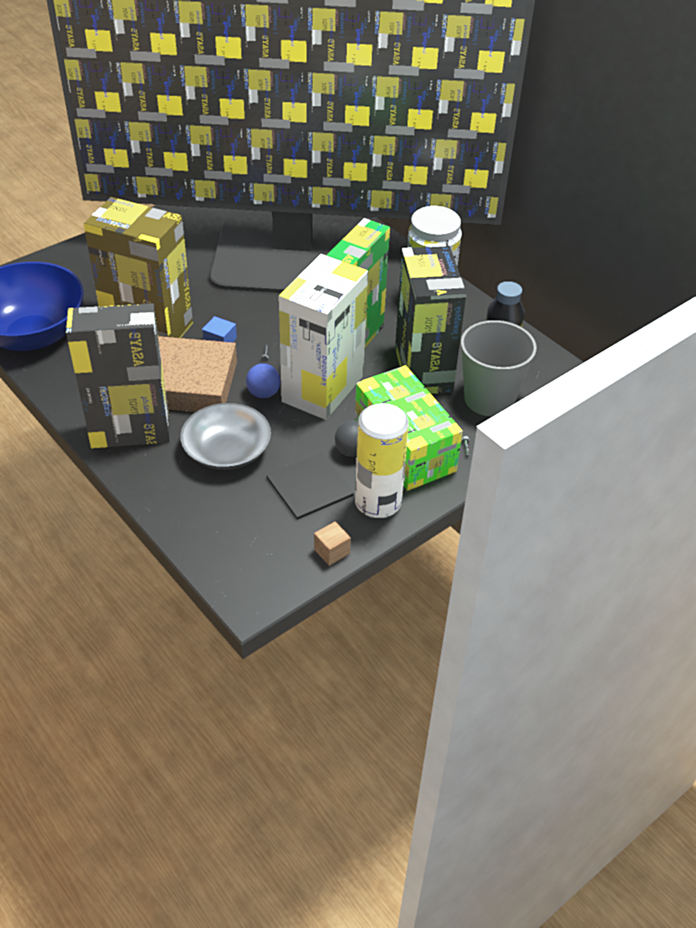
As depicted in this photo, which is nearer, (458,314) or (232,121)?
(458,314)

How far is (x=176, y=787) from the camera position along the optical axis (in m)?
1.614

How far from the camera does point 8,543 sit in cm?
193.7

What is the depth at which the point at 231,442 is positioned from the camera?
49.41 inches

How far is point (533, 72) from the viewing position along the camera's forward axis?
132.0 cm

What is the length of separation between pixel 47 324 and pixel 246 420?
33.5 cm

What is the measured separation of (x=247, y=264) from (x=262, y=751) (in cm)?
75.9

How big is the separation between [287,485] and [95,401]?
0.239m

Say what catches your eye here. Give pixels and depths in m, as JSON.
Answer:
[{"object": "box", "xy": [119, 374], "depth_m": 1.171}]

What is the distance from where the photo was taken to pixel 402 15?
4.114 feet

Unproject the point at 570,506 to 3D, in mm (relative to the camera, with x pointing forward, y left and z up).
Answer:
(630, -134, -25)

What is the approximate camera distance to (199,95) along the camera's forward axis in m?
1.345

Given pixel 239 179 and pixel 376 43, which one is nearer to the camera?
pixel 376 43

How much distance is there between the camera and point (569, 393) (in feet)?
1.831

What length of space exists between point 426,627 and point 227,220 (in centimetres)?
76.9

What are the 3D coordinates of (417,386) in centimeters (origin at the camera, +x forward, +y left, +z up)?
(123.7, -8.2, 9.1)

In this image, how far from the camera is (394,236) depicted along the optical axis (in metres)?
1.566
